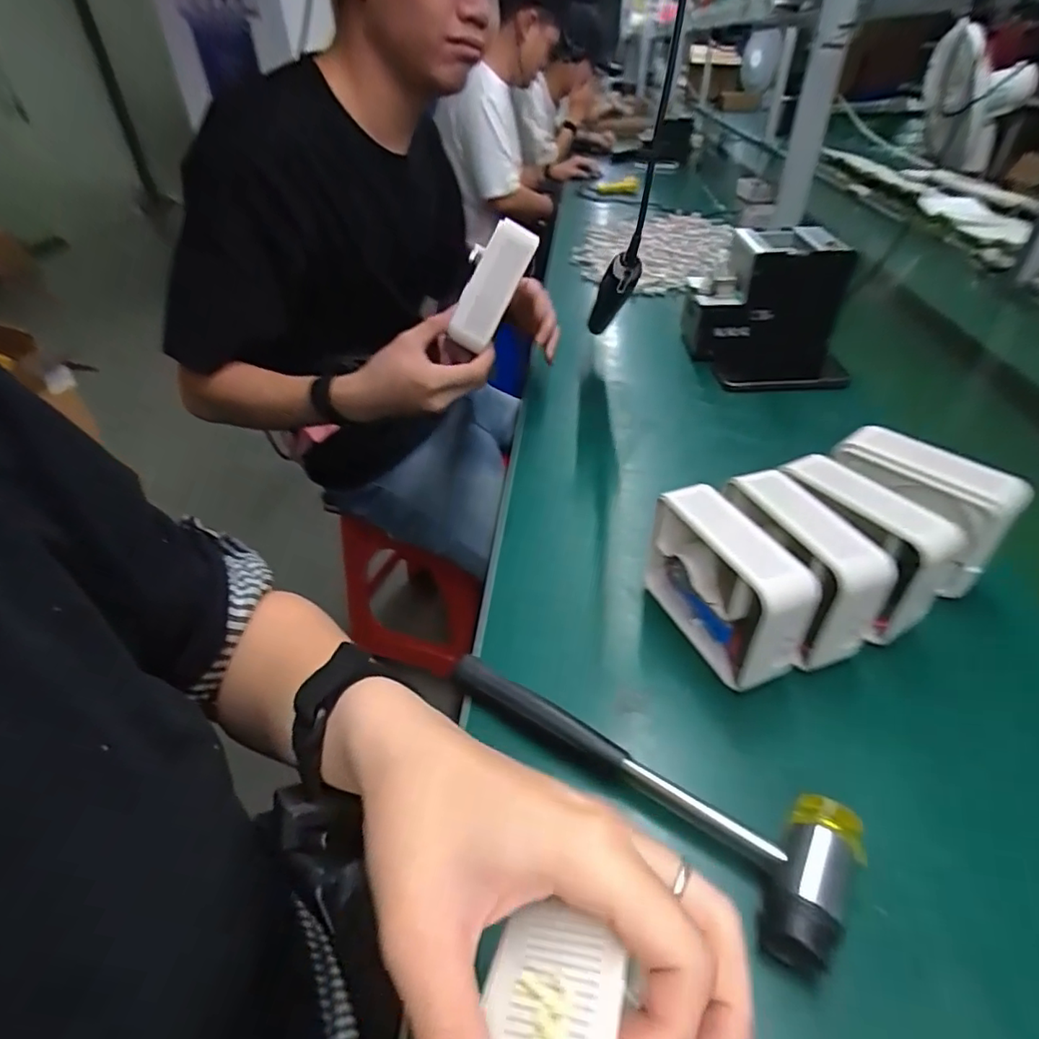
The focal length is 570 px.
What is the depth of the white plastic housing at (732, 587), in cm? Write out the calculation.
Opposite edges: (655, 513), (799, 657)
Actual span ≈ 14.8 cm
Span in the image = √((799 - 655)² + (657 - 513)²) = 204 px
Distance = focal length · actual span / span in the image = 570 · 14.8 / 204 = 41.4 cm
